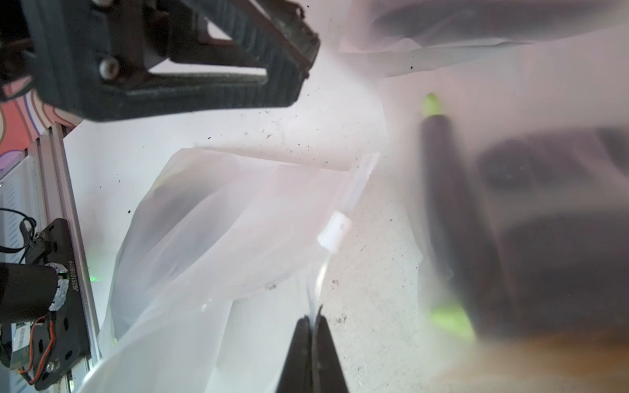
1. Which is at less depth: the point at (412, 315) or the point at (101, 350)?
The point at (412, 315).
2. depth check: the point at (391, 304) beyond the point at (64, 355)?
No.
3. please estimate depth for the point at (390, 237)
9.8 inches.
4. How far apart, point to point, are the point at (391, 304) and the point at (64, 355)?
14.8 inches.
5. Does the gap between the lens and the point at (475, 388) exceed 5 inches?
Yes.
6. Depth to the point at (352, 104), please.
11.8 inches.
